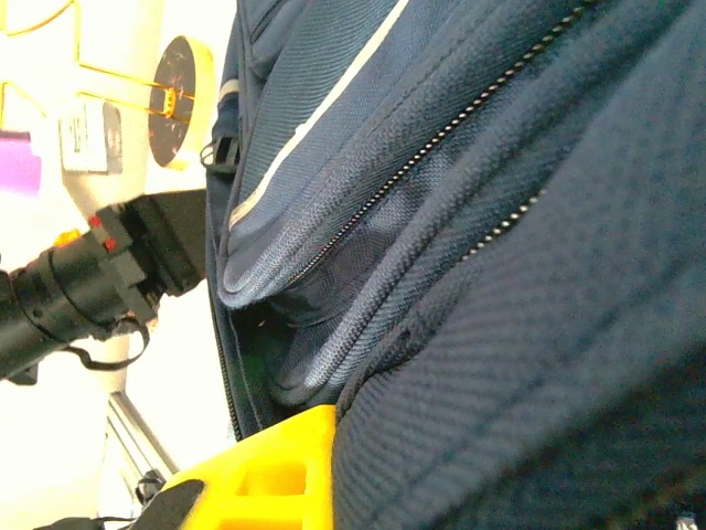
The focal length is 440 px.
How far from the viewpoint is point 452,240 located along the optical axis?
0.093 m

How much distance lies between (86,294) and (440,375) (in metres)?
0.260

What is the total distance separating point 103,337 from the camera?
0.907 ft

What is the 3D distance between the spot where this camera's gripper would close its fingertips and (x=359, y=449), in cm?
2.8

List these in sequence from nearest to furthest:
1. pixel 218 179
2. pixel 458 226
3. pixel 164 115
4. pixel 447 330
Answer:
1. pixel 447 330
2. pixel 458 226
3. pixel 218 179
4. pixel 164 115

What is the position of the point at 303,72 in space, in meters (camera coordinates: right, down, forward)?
(-0.018, -0.071, 0.157)

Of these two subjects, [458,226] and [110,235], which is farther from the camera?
[110,235]

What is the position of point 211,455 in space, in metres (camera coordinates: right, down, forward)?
(-0.149, 0.196, 0.453)

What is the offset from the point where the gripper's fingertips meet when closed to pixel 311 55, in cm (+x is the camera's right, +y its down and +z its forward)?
(-1.5, -11.2, 6.2)

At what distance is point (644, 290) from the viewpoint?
43 mm

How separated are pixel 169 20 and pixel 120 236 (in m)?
0.489

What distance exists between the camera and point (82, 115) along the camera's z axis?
0.823 feet

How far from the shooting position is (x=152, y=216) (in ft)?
0.852

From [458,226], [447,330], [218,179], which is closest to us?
[447,330]

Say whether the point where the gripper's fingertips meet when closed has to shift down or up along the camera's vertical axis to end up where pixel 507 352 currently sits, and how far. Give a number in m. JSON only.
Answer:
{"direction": "up", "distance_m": 0.026}

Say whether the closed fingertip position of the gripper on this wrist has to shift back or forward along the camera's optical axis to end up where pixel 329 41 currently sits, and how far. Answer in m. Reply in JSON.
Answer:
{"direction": "forward", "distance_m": 0.053}

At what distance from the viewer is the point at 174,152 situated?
1.646ft

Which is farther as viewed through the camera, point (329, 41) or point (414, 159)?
point (329, 41)

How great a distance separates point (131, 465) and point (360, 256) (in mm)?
676

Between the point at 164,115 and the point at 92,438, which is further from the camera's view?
the point at 92,438

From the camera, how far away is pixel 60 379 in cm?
67.0

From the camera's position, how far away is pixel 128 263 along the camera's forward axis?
238 mm

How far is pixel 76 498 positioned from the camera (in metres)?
0.727

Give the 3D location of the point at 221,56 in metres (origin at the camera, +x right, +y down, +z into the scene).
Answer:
(-0.143, -0.229, 0.467)

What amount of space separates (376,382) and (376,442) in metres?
0.014

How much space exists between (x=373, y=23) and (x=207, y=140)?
398 millimetres

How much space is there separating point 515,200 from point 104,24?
2.448 ft
